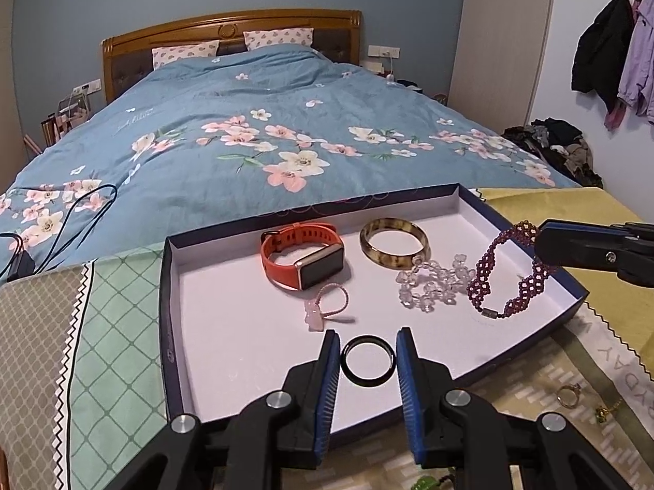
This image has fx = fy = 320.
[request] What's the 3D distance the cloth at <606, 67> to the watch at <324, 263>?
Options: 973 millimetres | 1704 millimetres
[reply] 1704 millimetres
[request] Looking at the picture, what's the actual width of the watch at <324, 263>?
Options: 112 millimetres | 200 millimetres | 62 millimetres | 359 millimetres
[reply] 62 millimetres
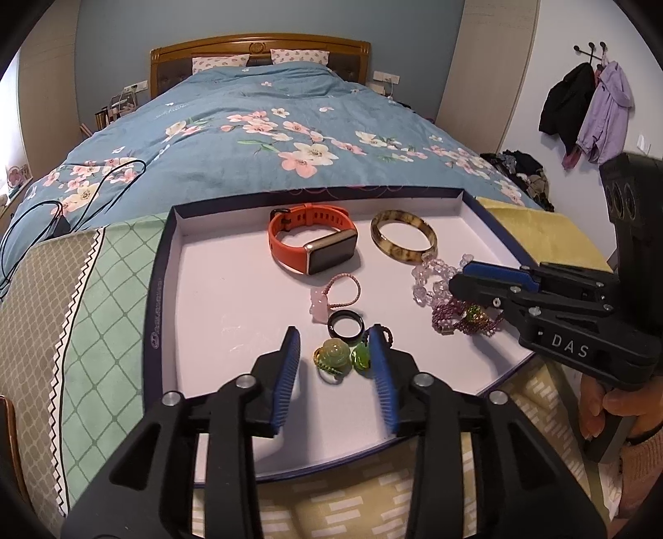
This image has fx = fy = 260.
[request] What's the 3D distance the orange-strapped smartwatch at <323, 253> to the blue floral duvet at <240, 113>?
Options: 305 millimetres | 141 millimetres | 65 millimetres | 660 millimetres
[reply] 660 millimetres
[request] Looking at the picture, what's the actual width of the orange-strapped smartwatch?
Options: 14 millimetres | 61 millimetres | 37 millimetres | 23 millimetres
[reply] 61 millimetres
